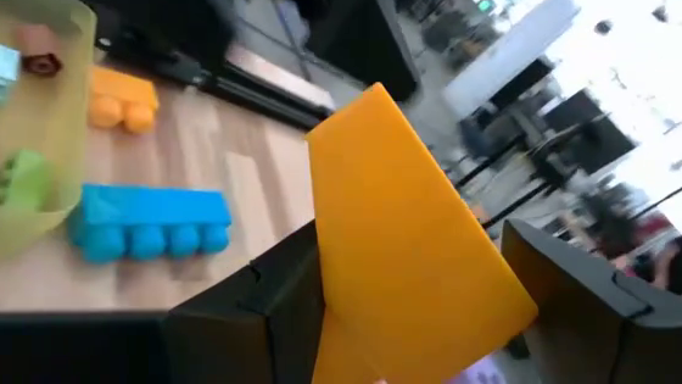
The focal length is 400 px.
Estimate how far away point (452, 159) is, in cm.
444.6
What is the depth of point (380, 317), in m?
0.088
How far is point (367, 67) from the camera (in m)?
0.162
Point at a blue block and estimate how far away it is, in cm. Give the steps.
Pixel: (143, 223)
Edge pixels: (147, 259), (151, 188)
Size in pixels = √((151 - 147)² + (259 - 188)²) = 71 px
Real size ≈ 6.1 cm
Distance from the camera = focal length · real size / size in pixels = 400 · 6.1 / 71 = 34.4 cm
